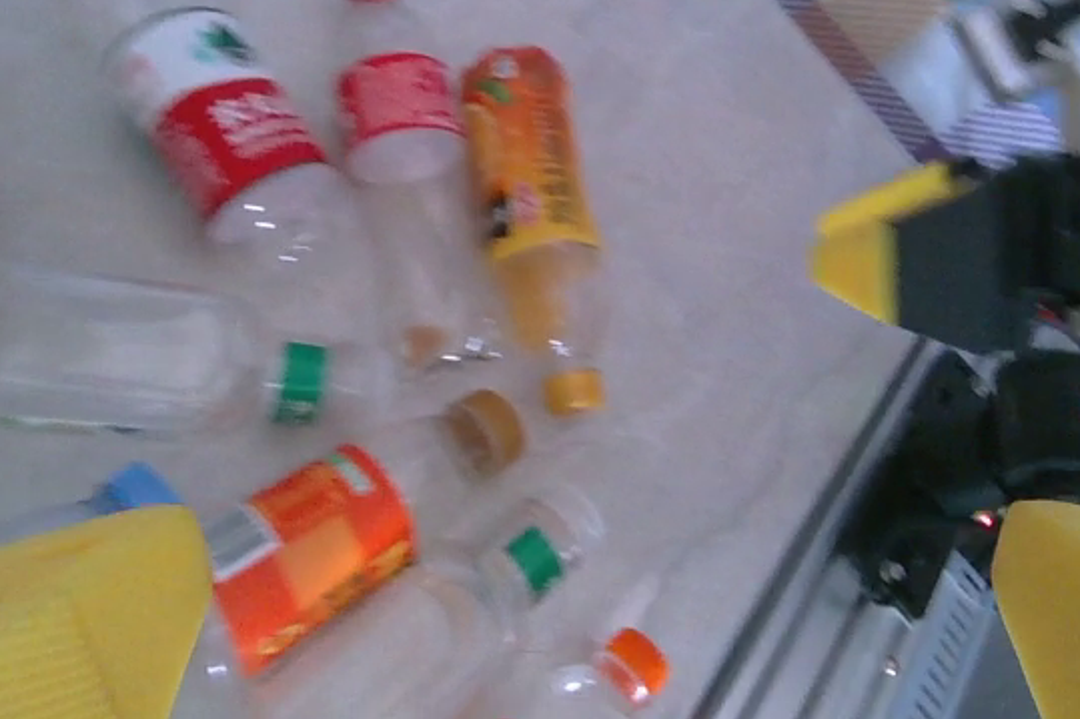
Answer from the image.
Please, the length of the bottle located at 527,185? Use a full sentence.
From one end to the other, the bottle located at 527,185 is roughly 20.1 centimetres.
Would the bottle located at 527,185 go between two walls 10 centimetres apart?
yes
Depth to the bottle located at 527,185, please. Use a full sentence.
From where the picture was taken, the bottle located at 527,185 is about 41.2 centimetres away.
